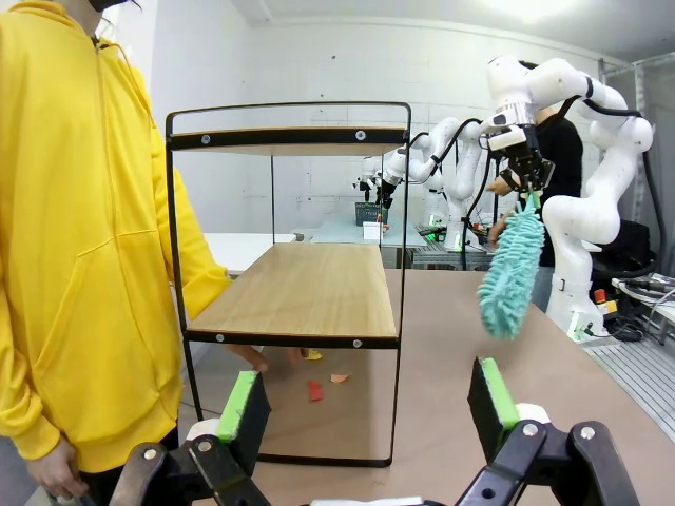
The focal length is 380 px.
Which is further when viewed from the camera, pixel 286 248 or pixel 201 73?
pixel 201 73

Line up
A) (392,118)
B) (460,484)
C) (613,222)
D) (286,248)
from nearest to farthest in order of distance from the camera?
(460,484), (286,248), (613,222), (392,118)

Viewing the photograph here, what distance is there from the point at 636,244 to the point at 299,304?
2.58 m

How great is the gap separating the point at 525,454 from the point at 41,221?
0.47 meters

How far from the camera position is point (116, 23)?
1303 mm

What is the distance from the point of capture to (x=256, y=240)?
153.6 cm

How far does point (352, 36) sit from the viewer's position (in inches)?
124.47

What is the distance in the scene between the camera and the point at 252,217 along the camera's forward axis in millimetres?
3370

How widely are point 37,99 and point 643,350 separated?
1.37 meters

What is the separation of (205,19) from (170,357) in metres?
2.54

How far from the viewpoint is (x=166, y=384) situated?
54.3 centimetres

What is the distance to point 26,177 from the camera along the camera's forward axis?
0.973 feet

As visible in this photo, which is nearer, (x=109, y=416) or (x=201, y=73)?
(x=109, y=416)

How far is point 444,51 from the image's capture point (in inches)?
125.53

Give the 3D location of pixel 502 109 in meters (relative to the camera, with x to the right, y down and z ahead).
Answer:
(0.323, -0.336, 0.688)

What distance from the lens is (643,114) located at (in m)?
2.62

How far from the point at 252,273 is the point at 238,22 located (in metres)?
3.29

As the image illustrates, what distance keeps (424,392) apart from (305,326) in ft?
0.82

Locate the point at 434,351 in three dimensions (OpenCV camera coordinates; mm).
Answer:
(154, 137, 637)

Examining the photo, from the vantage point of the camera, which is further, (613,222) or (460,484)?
(613,222)

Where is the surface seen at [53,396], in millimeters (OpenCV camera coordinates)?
(-352, 150, 346)

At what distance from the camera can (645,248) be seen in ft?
6.47

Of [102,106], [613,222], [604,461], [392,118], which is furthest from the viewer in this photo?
[392,118]
